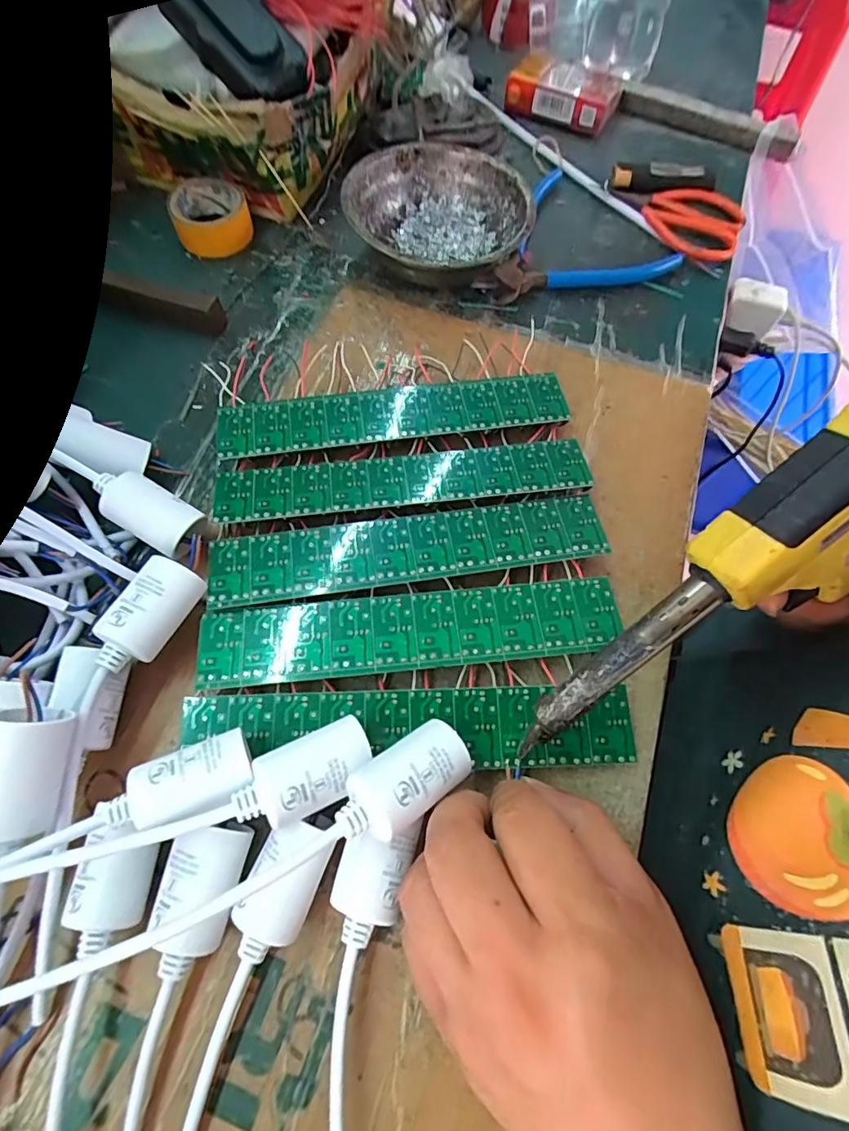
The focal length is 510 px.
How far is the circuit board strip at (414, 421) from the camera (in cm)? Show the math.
Edge pixels: (217, 434), (562, 395)
Physical size ≈ 20.9 cm
Apparent size = √((562 - 217)² + (434 - 395)²) = 347 px
Depth = focal length · physical size / apparent size = 510 · 20.9 / 347 = 30.7 cm
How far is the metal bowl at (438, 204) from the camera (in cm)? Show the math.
Edge pixels: (342, 212), (536, 212)
Physical size ≈ 13.6 cm
Apparent size = 536 - 342 = 194 px
Depth = focal length · physical size / apparent size = 510 · 13.6 / 194 = 35.8 cm
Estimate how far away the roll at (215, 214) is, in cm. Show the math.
Edge pixels: (169, 217), (251, 217)
Physical size ≈ 5.9 cm
Apparent size = 251 - 169 = 82 px
Depth = focal length · physical size / apparent size = 510 · 5.9 / 82 = 36.7 cm
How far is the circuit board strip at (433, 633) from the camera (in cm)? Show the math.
Edge pixels: (196, 652), (618, 612)
Physical size ≈ 20.6 cm
Apparent size = √((618 - 196)² + (652 - 612)²) = 424 px
Depth = focal length · physical size / apparent size = 510 · 20.6 / 424 = 24.8 cm
